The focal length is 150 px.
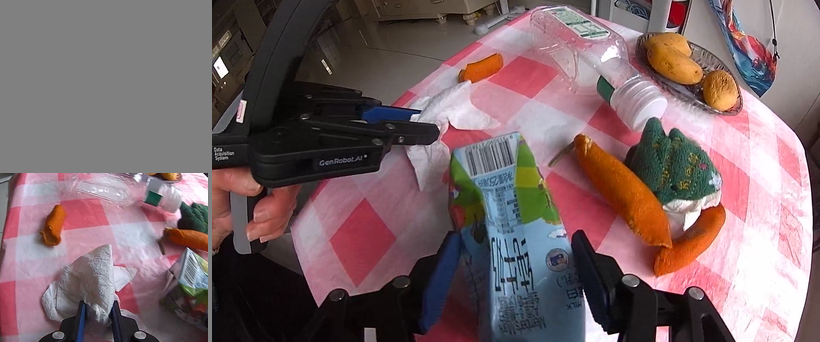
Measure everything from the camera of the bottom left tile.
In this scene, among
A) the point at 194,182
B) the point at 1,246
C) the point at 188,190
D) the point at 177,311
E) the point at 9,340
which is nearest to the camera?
the point at 9,340

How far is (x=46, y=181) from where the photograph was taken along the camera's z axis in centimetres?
22.2

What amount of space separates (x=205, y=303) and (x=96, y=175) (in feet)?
0.598

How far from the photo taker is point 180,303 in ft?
0.387

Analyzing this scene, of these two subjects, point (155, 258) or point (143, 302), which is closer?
point (143, 302)

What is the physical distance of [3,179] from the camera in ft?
2.992

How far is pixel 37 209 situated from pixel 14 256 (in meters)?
0.075

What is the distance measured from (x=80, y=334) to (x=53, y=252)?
0.099 m

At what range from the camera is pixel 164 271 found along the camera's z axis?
16.4 centimetres

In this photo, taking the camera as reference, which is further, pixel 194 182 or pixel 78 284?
pixel 194 182

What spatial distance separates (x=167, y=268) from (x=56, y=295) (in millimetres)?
123

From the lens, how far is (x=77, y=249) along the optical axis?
16.3 centimetres

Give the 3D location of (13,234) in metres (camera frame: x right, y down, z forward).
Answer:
(-0.107, -0.028, 0.160)

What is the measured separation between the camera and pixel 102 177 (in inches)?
6.87

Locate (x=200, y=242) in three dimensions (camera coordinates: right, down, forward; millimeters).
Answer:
(120, -21, 165)

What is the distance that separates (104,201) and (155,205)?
0.072 m

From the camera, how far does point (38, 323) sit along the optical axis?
11.7 centimetres

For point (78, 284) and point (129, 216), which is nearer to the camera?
point (78, 284)

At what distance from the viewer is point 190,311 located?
114mm

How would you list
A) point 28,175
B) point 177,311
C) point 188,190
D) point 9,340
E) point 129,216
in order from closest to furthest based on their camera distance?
point 9,340 → point 177,311 → point 129,216 → point 28,175 → point 188,190

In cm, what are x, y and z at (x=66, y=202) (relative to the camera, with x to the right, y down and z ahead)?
(-5.2, -7.7, 20.1)

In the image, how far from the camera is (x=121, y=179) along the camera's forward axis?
170mm

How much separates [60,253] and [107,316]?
0.280 feet
